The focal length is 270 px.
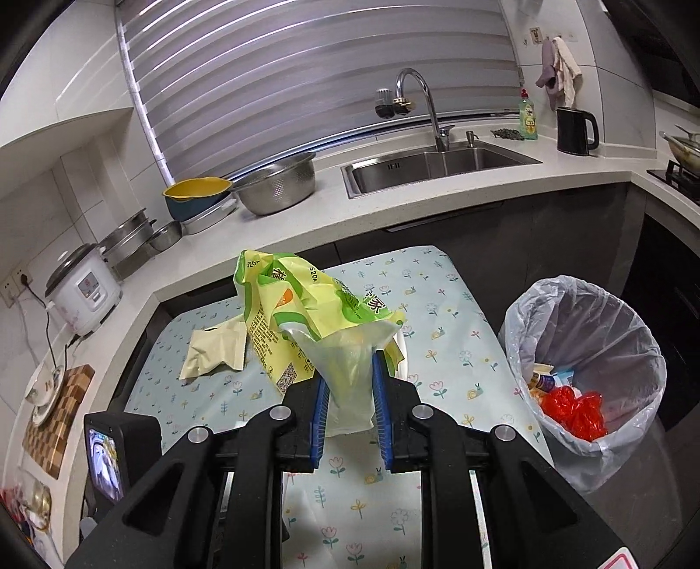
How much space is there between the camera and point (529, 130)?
77.2 cm

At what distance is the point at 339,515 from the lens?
19.4 cm

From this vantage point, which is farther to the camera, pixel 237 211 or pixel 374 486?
pixel 237 211

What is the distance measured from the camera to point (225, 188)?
0.894 metres

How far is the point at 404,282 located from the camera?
432 mm

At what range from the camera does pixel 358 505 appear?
0.650ft

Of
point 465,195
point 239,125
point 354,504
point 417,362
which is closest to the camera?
point 354,504

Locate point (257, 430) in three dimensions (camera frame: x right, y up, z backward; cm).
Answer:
(-2.7, -3.9, -6.7)

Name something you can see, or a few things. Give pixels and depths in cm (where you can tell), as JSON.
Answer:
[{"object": "crumpled yellow-green plastic wrapper", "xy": [302, 315], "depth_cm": 12.6}, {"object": "lined trash bin", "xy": [586, 333]}, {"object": "kettle", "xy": [575, 131]}, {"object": "sink", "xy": [438, 166], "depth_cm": 90.4}, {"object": "rice cooker", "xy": [83, 293]}, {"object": "flowered tablecloth", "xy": [442, 342], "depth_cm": 32.1}]

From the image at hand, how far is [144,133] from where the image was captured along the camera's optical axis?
766 millimetres

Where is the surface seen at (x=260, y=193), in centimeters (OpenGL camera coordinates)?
(-24.3, 27.0, -66.3)

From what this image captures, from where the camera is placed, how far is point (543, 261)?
2.140 feet

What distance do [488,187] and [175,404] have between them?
29.12 inches

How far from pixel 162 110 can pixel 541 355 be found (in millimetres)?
1502

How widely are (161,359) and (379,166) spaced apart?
0.921 m

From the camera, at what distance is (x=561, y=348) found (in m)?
0.371

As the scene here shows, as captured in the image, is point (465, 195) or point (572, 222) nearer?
point (465, 195)

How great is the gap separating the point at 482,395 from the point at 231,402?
12.79 inches
